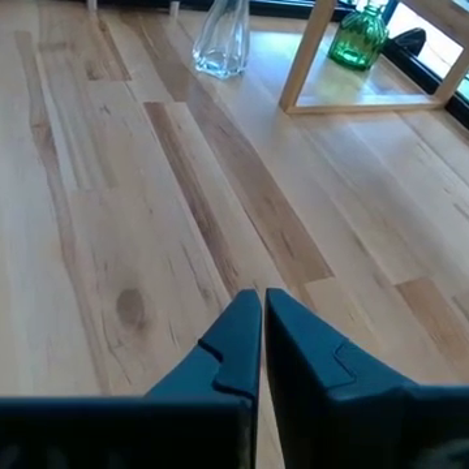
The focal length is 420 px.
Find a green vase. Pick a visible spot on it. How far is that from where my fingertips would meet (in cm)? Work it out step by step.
Where the fingertips would meet: pixel (262, 307), depth: about 10.9 cm
Green vase: pixel (360, 39), depth: about 56.5 cm
Ahead = object depth - fingertip depth = 56.5 - 10.9 = 45.6 cm
Right of the fingertips: about 17.6 cm
Down from the fingertips: about -28.1 cm
Total distance = sqrt(ahead^2 + right^2 + down^2) = sqrt(45.6^2 + 17.6^2 + (-28.1)^2) = 56.4 cm
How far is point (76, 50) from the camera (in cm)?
44.7
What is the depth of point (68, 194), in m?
0.311
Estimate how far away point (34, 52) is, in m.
0.427
